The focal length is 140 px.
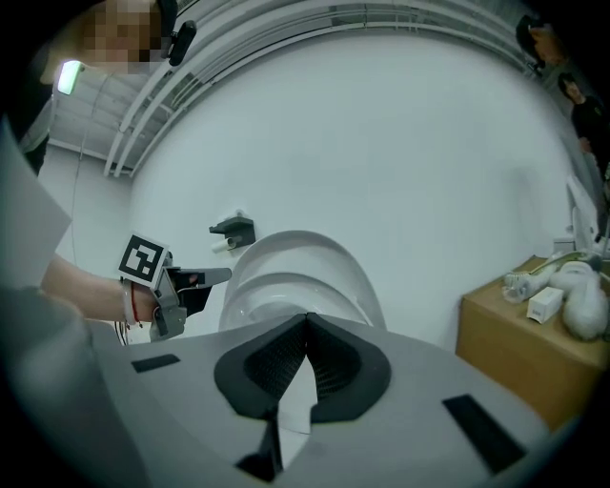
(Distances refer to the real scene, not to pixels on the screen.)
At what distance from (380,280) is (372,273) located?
3.9 cm

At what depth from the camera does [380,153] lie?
0.433 meters

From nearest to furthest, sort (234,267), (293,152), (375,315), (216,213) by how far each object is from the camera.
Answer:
(375,315)
(234,267)
(293,152)
(216,213)

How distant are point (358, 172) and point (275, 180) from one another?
318 mm

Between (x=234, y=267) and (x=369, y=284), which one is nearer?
(x=369, y=284)

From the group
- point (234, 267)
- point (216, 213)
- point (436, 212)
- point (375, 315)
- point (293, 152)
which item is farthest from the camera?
point (216, 213)

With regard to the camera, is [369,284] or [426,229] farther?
[426,229]

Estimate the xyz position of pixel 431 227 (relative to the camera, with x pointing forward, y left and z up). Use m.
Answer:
(0.384, -0.417, 0.055)

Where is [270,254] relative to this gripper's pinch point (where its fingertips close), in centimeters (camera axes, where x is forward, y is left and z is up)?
(23.1, 7.6, 2.7)

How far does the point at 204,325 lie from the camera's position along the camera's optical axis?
0.662 metres

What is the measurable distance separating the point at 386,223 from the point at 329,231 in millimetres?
191

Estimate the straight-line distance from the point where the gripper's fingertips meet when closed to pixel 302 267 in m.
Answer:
0.204

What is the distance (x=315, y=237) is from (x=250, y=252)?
157mm

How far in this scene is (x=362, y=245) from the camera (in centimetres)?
44.9

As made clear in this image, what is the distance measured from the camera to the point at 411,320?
1.286ft

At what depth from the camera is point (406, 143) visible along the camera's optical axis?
1.325ft

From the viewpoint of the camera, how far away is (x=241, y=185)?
0.597m

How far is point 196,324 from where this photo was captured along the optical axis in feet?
2.241

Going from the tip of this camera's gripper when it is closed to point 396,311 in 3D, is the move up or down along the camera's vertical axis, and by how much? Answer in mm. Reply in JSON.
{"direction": "down", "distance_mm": 172}

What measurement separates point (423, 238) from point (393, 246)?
4.34 inches

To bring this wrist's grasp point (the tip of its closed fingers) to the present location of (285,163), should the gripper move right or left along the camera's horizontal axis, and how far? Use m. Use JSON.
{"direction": "left", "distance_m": 0.072}

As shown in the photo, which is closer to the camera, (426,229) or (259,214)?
(426,229)

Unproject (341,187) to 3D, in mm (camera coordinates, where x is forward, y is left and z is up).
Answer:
(473, -128, 197)

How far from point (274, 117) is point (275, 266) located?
717mm

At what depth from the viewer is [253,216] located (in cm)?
57.3

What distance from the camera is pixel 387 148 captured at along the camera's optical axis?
1.397 feet

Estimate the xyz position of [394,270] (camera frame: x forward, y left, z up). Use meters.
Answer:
(0.418, -0.288, -0.085)
